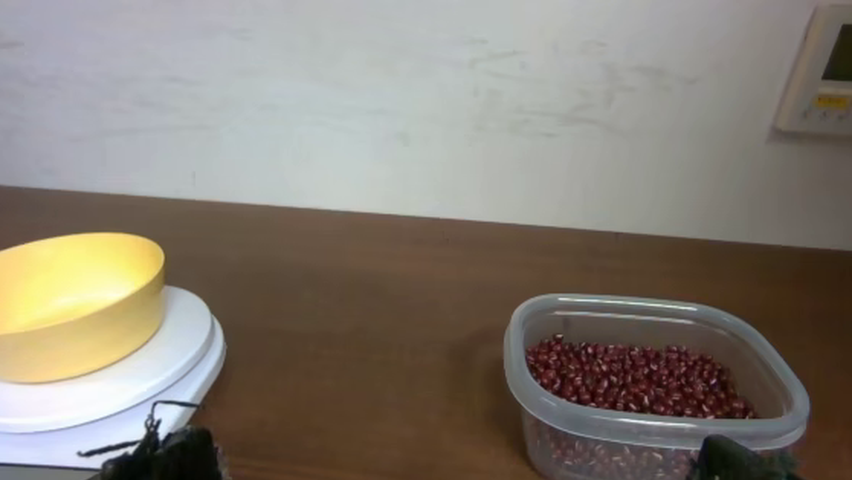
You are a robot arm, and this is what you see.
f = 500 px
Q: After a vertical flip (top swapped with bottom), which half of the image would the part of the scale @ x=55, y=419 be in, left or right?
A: left
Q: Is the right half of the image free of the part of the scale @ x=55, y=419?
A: yes
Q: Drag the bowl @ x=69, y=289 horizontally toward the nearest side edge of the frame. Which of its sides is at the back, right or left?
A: right
